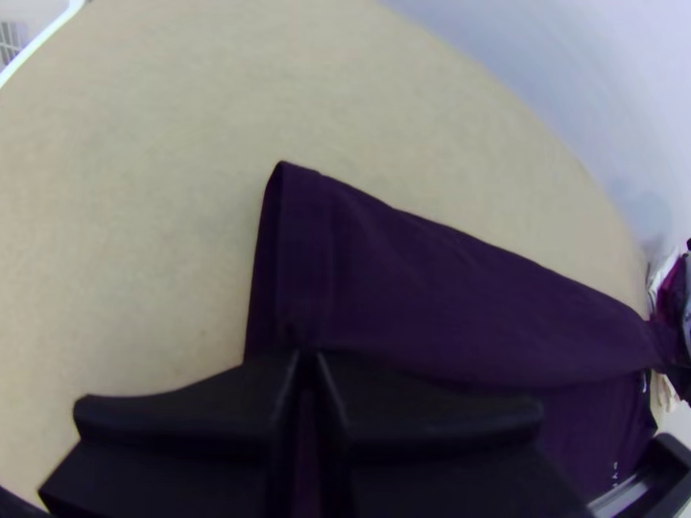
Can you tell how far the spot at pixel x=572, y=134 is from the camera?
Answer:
Around 43.8 centimetres
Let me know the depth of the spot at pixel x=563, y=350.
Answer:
Around 23.1 centimetres
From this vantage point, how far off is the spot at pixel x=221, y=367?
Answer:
Around 12.8 centimetres
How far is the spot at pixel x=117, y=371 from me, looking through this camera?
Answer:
Around 10.8 centimetres
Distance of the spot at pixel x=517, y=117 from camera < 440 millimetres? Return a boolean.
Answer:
True
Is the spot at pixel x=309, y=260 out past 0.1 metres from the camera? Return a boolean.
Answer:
True
